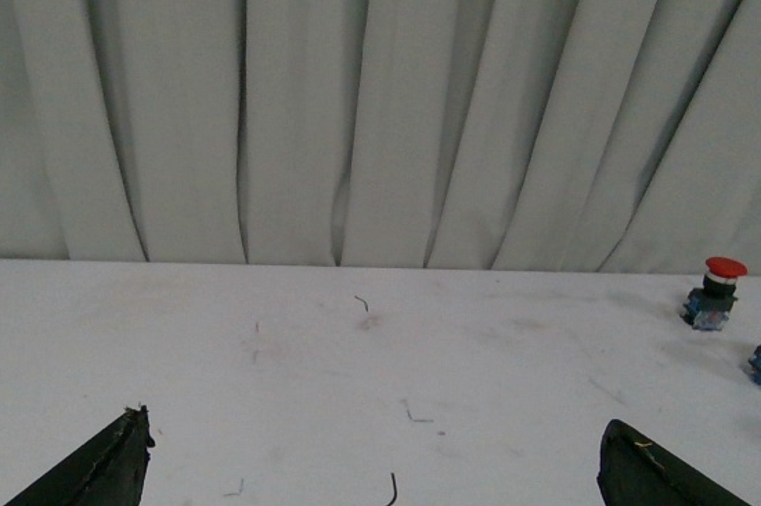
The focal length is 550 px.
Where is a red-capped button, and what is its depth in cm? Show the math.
Location: (725, 268)
Endpoints: (709, 268), (746, 268)
Size in pixels = 746 - 709 = 37 px
Actual size ≈ 3.7 cm
Depth = focal length · actual size / size in pixels = 550 · 3.7 / 37 = 55.0 cm
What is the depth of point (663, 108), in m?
0.57
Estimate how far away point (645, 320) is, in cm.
62.0
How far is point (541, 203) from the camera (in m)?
0.64
